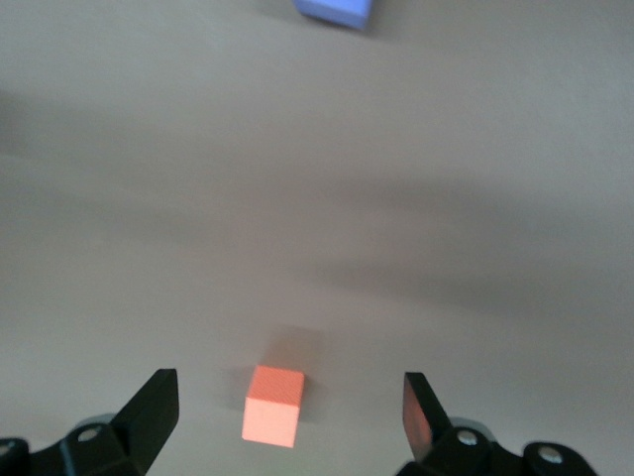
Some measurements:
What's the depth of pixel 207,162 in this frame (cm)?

39.3 cm

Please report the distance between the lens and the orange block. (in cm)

43.8 cm

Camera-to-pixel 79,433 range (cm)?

10.5 cm

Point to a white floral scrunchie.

No white floral scrunchie in this image

